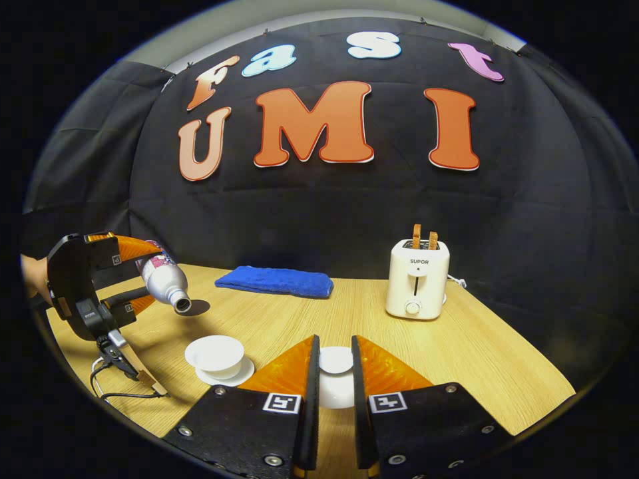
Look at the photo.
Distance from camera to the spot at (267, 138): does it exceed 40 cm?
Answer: yep
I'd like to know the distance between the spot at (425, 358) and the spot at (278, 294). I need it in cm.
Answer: 44.4 cm
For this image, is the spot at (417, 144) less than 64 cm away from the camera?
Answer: yep
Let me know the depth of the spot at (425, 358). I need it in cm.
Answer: 26.1 cm
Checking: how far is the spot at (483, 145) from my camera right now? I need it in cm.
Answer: 40.0 cm
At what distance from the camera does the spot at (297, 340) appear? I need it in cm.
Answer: 36.1 cm
